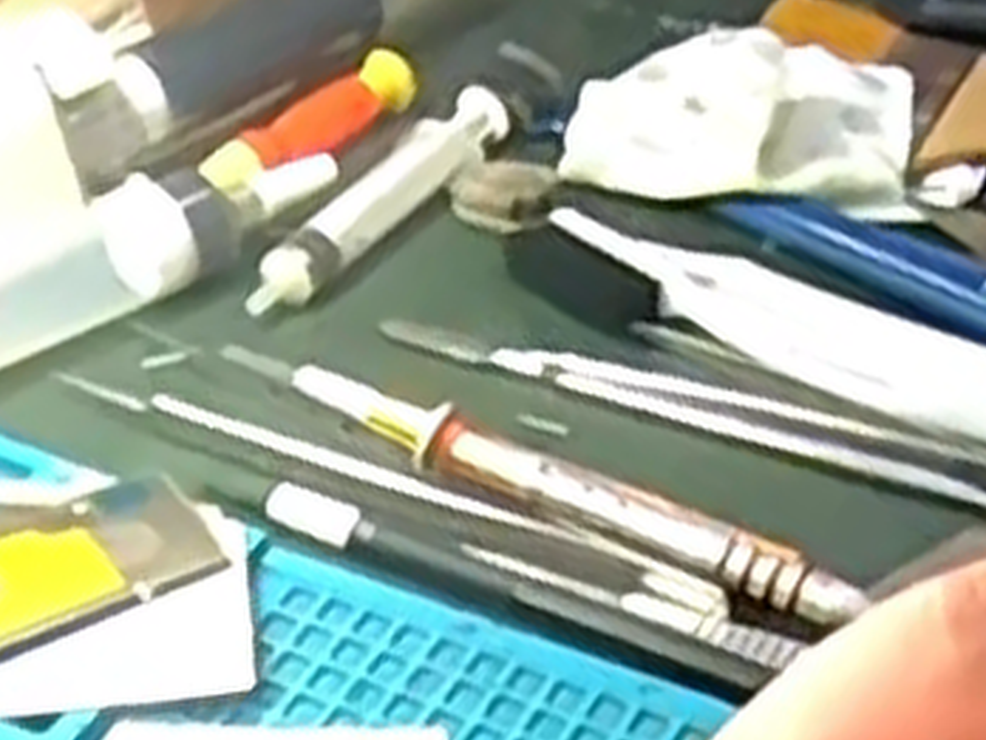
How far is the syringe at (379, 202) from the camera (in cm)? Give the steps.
Endpoints: (247, 310), (502, 98)
Real size: about 7.9 cm
Size in pixels = sqrt((502 - 247)^2 + (310 - 98)^2) = 332 px
Focal length: about 2050 px
Depth = focal length * real size / size in pixels = 2050 * 7.9 / 332 = 48.8 cm
